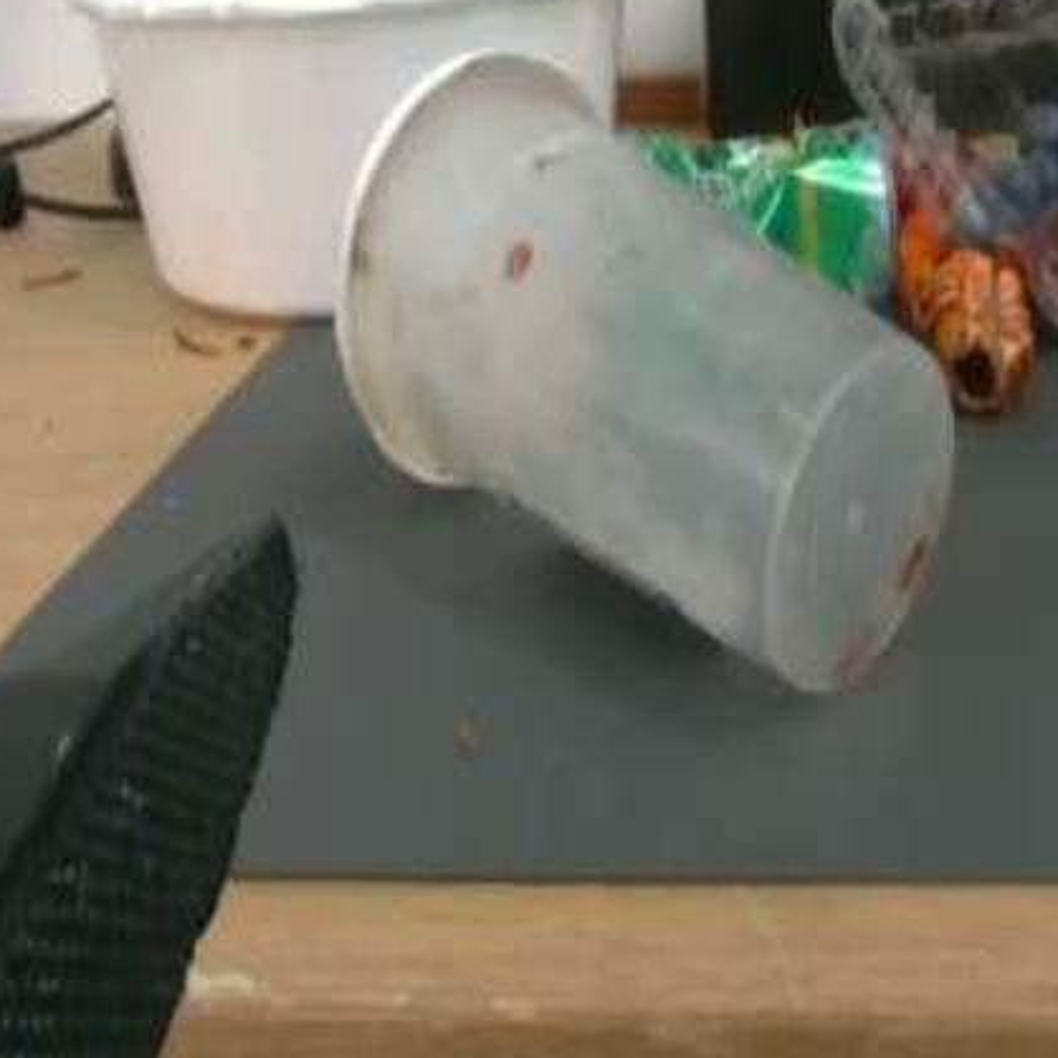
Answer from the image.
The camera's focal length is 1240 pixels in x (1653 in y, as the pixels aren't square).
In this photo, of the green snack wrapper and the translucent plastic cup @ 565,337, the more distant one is the green snack wrapper.
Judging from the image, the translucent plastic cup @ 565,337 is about 15.2 centimeters long.
